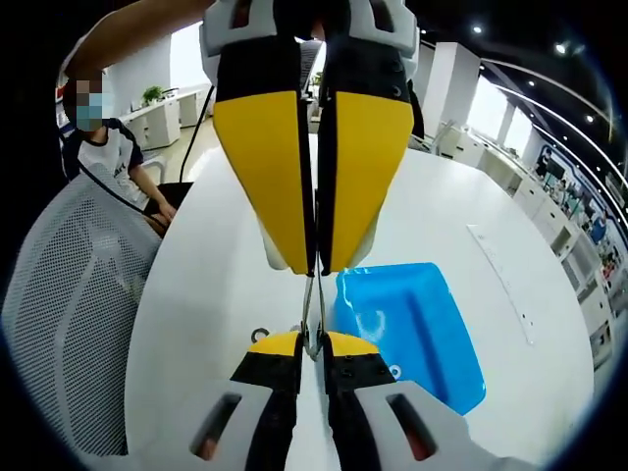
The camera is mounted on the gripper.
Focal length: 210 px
The z-distance from the camera to the surface at x=363, y=330 is 19.8 centimeters.
The camera depth at the surface at x=175, y=373 is 13.4 centimeters.
Measured from the camera, the surface at x=170, y=165 is 187.1 centimeters away.
